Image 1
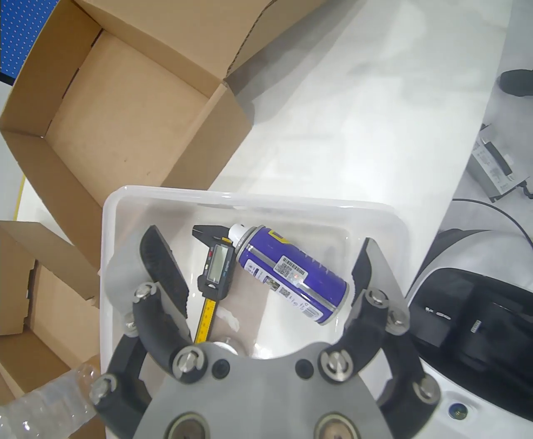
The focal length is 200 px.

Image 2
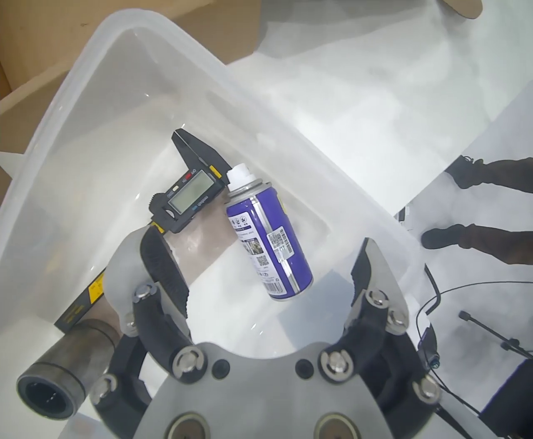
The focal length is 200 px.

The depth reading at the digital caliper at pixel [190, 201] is 16.6 cm.
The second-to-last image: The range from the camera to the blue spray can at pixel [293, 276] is 15.7 cm.
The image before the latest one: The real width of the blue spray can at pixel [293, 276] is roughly 4.1 cm.
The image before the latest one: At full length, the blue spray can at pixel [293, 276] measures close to 11.5 cm.
